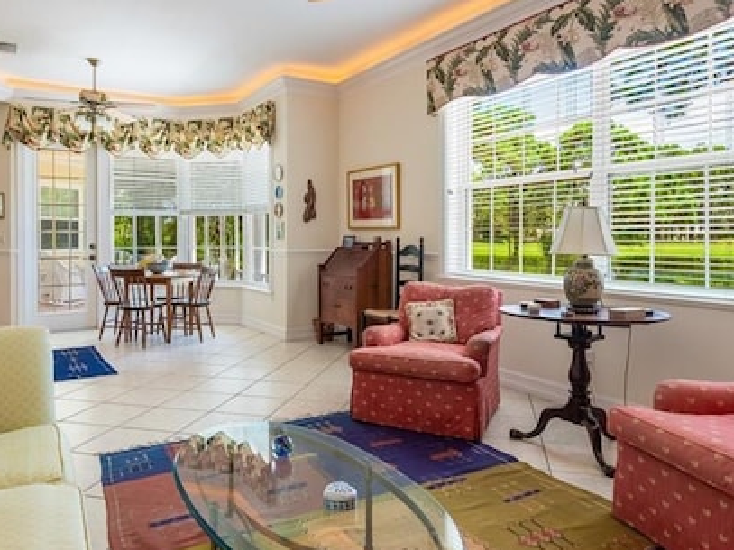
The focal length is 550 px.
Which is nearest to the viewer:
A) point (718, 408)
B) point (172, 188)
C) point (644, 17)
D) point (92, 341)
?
point (718, 408)

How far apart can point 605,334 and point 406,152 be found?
243 centimetres

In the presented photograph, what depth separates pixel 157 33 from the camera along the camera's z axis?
4.43m

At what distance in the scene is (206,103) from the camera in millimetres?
6692

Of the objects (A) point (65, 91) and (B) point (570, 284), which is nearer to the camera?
(B) point (570, 284)

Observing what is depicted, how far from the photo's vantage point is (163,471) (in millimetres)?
2708

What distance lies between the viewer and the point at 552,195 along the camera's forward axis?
3953 millimetres

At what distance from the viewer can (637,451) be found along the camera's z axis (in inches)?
88.0

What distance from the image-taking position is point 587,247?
3.01 metres

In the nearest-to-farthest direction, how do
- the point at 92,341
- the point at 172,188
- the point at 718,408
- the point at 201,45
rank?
the point at 718,408 < the point at 201,45 < the point at 92,341 < the point at 172,188

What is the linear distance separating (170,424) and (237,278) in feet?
12.6

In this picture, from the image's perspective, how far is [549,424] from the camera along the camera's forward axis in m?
3.43

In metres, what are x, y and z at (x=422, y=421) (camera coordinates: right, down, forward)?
(0.31, 0.83, 3.25)

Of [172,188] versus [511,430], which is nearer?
[511,430]

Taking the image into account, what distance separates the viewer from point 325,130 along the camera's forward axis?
19.6 ft

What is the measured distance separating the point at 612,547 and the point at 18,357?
94.1 inches

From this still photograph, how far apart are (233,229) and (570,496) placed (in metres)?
5.41

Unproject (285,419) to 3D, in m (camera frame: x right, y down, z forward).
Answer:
(-0.52, 0.90, 3.50)

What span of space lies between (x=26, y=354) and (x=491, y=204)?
3.39 metres

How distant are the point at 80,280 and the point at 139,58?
9.74 feet

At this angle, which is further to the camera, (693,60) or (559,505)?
(693,60)

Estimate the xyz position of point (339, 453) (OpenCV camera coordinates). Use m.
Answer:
(-0.10, 0.64, 2.04)

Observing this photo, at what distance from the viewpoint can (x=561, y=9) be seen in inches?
140
